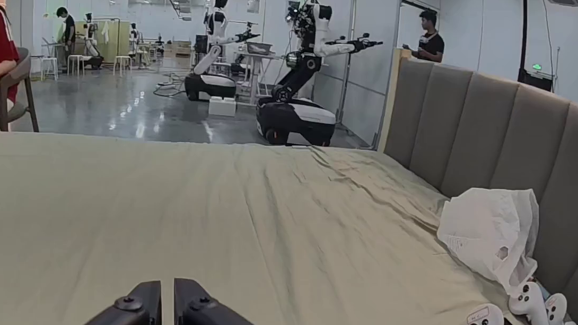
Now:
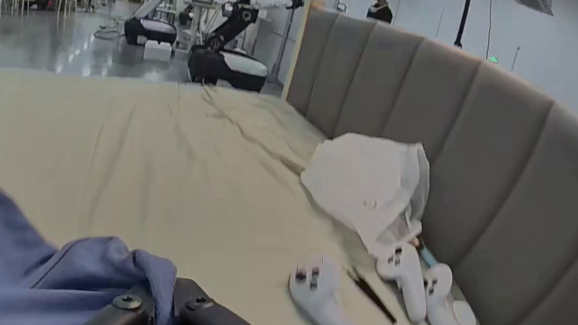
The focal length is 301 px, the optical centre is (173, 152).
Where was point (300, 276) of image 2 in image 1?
out of view
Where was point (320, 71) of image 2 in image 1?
[421, 123]
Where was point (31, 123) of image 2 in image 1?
[172, 205]
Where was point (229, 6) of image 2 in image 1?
[292, 56]
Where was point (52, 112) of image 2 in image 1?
[187, 190]
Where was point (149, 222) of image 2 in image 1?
[344, 305]
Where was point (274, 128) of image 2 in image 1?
[392, 186]
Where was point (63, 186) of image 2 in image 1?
[248, 279]
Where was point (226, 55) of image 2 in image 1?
[295, 106]
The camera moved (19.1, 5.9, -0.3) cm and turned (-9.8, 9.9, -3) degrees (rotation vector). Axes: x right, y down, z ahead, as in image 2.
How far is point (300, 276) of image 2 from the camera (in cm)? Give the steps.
In image 1: out of view, so can't triangulate
Estimated depth ≈ 32.5 cm
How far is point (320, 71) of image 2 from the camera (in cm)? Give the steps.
In image 1: (421, 123)
Lens distortion: too large to triangulate
Estimated depth ≈ 81.2 cm
